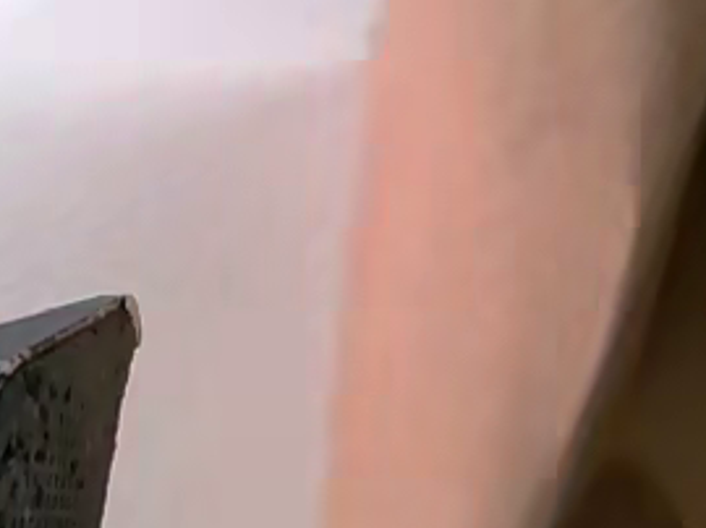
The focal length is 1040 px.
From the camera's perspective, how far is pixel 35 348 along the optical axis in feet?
0.262

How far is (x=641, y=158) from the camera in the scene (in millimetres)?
70

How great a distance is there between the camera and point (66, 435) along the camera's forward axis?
0.084 metres

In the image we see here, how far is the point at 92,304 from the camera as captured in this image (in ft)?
0.322

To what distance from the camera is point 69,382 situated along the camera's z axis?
85 mm

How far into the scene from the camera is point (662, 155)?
7.0 centimetres

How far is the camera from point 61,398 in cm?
8.2

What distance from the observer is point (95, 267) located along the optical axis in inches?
8.53
